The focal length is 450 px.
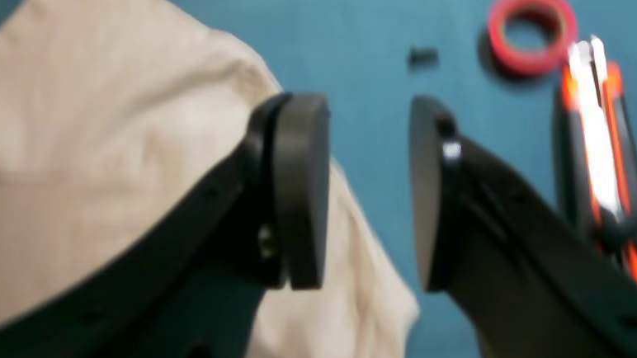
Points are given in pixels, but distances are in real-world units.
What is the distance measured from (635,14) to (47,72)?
15.06 inches

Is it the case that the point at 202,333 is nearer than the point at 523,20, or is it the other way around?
the point at 202,333

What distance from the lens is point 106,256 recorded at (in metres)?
0.29

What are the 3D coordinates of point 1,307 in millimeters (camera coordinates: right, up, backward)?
(-189, -76, -296)

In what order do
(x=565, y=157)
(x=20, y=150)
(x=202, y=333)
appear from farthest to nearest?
(x=20, y=150)
(x=565, y=157)
(x=202, y=333)

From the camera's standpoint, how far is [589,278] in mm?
59

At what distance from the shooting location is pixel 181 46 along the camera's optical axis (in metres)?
0.31

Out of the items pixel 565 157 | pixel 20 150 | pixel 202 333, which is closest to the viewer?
pixel 202 333

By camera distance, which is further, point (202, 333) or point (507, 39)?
point (507, 39)

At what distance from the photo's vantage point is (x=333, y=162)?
26.2 centimetres

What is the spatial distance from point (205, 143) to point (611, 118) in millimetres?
231

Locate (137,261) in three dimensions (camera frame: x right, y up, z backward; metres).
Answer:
(-0.026, -0.012, -0.071)

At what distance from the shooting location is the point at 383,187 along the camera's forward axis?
253 millimetres

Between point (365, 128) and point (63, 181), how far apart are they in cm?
19.7

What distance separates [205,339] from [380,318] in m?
0.17

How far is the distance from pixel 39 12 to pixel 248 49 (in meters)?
0.17

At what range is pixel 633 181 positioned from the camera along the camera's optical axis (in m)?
0.21

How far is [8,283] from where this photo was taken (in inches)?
11.79

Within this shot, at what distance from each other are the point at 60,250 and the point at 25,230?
1.19 inches

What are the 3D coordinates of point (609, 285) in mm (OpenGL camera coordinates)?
(39, -14, -58)

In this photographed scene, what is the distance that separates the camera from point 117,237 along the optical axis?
288mm

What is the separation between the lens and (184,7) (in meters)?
0.31
